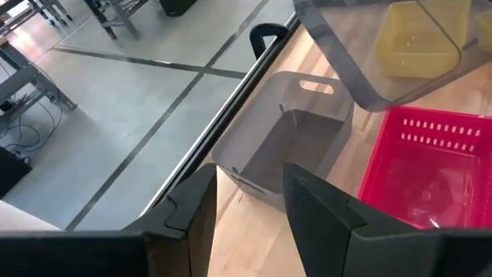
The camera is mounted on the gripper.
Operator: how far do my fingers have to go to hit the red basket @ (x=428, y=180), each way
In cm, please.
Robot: right by 23.5 centimetres, down by 11.5 centimetres and forward by 19.0 centimetres
